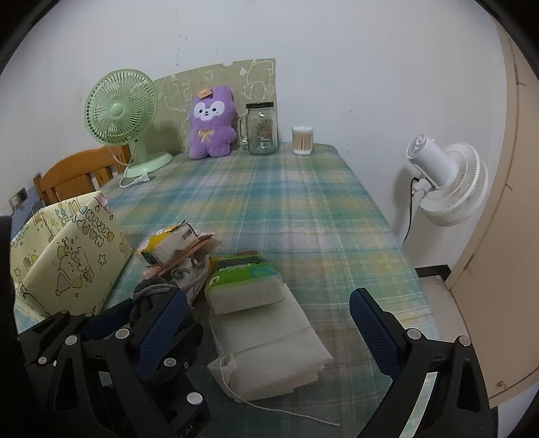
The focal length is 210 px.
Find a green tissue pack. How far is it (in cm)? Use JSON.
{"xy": [242, 282], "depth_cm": 13.6}
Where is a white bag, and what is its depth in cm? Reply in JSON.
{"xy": [270, 350], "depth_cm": 12.0}
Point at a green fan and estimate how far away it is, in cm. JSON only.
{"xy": [120, 108], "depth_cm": 34.8}
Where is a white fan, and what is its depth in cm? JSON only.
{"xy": [444, 189], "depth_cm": 42.8}
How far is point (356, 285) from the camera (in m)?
0.19
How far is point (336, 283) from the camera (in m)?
0.19
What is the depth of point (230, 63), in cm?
45.6
